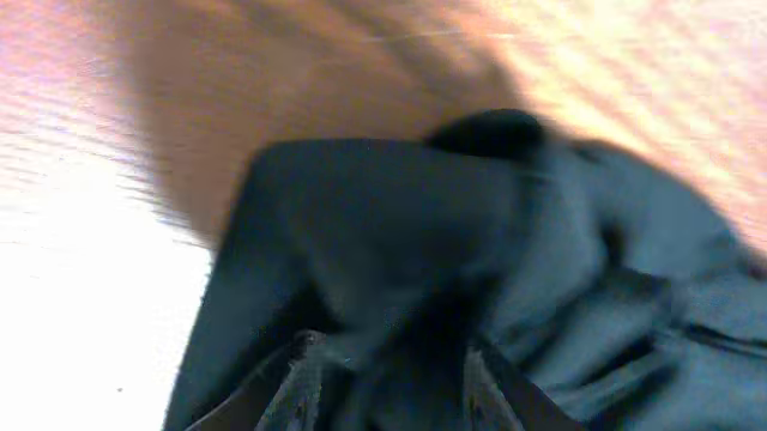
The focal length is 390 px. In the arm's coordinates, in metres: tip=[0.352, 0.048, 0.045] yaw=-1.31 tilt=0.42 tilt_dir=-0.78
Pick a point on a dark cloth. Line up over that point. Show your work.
Dark cloth: pixel (539, 249)
Spot straight below the gripper: (334, 277)
Error right in the picture ≈ 0.091 m
Error up in the picture ≈ 0.000 m
Picture right, in the arm's axes = (cos(yaw), sin(yaw)) = (cos(-1.31), sin(-1.31)) = (0.258, -0.966)
Picture up, in the arm's axes = (-sin(yaw), cos(yaw)) = (0.966, 0.258)
Move = error right × picture right + error up × picture up = 0.091 × (0.258, -0.966) + 0.000 × (0.966, 0.258) = (0.023, -0.088) m
New position = tip + move = (0.352, 0.048) + (0.023, -0.088) = (0.375, -0.040) m
Distance to move = √(0.023² + (-0.088)²) = 0.091 m
Lined up before the move (within 0.02 m)? 0.091 ≥ 0.02, so no
